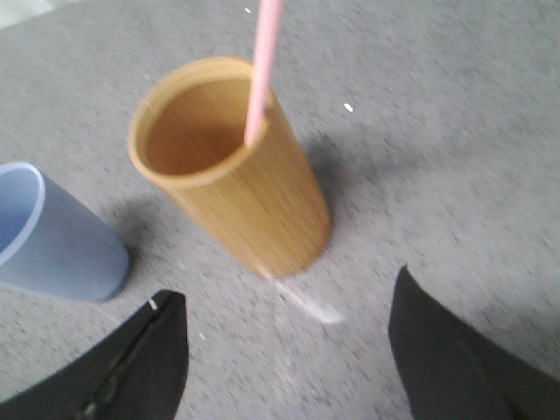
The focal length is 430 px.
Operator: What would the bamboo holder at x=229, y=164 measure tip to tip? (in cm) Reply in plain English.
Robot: The estimated length of the bamboo holder at x=229, y=164 is 15.0 cm.
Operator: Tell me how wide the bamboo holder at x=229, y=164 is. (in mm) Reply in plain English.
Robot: Width-wise, the bamboo holder at x=229, y=164 comes in at 71 mm.
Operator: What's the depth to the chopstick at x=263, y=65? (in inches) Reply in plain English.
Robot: The chopstick at x=263, y=65 sits 7.2 in from the camera.
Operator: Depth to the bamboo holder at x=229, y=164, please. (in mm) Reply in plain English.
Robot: The bamboo holder at x=229, y=164 appears at a camera distance of 201 mm.
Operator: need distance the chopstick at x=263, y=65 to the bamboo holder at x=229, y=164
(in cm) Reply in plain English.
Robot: Measured in 3D, the distance from the chopstick at x=263, y=65 to the bamboo holder at x=229, y=164 is 4.7 cm.
